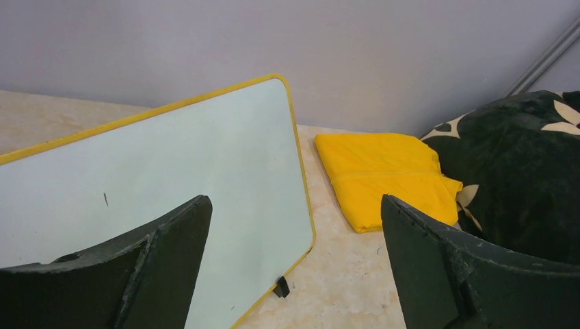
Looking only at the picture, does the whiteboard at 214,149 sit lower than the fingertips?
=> No.
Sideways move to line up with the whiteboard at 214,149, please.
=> Left by 8.4 centimeters.
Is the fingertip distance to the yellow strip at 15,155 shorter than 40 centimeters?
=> Yes.
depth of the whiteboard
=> 31.0 centimeters.
